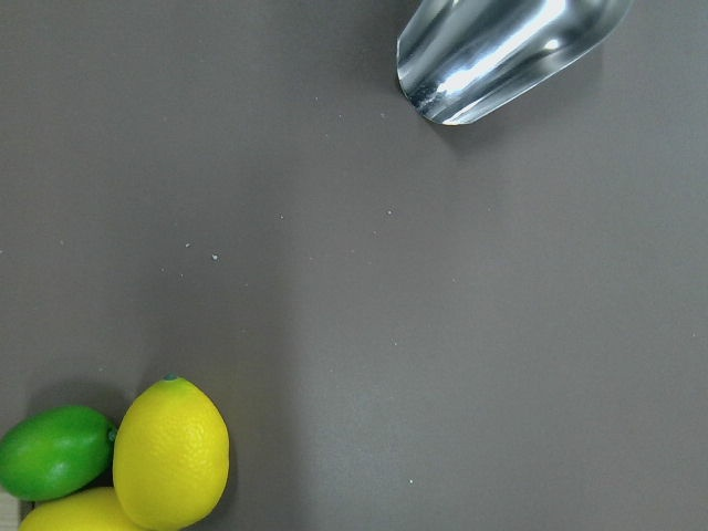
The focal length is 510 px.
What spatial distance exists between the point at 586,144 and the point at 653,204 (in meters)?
0.058

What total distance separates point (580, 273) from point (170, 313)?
0.886 feet

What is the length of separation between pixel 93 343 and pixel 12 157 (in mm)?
132

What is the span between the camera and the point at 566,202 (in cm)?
33.3

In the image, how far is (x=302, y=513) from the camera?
34.4 centimetres

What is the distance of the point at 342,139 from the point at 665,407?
27.8 centimetres

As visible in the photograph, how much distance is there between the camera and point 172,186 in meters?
0.334

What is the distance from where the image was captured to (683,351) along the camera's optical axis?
1.107 ft

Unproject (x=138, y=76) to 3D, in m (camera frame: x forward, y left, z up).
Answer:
(0.330, 0.140, 0.121)

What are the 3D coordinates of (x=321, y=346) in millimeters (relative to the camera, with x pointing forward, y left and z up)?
(338, 22, -55)

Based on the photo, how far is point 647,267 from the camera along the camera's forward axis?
0.334m

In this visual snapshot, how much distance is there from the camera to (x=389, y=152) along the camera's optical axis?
332 mm

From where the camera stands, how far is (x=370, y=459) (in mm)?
342

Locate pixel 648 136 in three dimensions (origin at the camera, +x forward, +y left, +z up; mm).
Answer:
(330, -190, 82)

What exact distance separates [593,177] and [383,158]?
0.449 feet

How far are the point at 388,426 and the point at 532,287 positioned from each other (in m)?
0.132

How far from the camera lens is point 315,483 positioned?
1.126ft

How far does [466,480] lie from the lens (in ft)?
1.124
